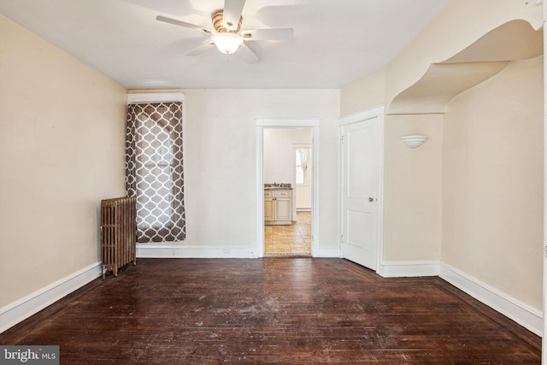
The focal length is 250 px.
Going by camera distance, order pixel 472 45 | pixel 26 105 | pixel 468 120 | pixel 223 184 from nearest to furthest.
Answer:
pixel 472 45
pixel 26 105
pixel 468 120
pixel 223 184

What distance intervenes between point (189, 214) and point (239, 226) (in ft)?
2.67

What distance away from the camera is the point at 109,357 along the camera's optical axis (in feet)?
5.84

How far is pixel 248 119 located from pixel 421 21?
2.47m

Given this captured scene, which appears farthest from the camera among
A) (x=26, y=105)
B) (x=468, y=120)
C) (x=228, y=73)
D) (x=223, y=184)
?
(x=223, y=184)

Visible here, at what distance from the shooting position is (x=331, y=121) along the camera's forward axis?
3.88 metres

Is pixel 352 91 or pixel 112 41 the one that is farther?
pixel 352 91

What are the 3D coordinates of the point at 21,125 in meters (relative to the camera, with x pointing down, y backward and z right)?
(-0.52, -2.24, -2.28)

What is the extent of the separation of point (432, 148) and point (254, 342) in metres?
2.98

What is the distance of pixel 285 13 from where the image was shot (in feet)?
6.64

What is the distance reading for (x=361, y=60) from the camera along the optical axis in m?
2.88

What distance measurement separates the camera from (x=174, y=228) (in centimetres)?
382

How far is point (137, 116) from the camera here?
3791 mm

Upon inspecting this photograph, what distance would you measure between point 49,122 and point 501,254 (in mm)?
4626

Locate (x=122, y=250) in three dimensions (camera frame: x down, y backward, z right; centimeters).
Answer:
(90, -326, -199)

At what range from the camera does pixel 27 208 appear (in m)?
2.29

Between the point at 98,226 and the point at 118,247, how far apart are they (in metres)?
0.39

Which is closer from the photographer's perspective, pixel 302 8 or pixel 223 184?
pixel 302 8

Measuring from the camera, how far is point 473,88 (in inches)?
103

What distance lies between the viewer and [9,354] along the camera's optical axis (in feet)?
5.97

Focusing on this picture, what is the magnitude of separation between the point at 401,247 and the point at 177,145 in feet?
11.4

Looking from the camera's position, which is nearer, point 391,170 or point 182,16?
point 182,16

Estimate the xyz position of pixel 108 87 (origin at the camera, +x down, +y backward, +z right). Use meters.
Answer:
(-1.31, -3.41, -2.28)
